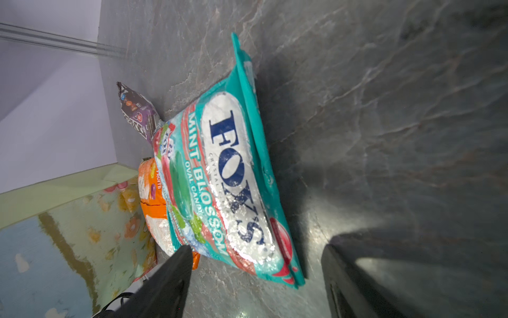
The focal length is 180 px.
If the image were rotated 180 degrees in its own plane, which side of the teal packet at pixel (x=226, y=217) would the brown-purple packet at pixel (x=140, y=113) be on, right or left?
Right
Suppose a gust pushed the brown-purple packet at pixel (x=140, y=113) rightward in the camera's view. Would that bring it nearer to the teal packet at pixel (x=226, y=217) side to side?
Yes
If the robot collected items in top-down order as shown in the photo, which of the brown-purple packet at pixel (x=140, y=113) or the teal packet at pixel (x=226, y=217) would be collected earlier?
The brown-purple packet
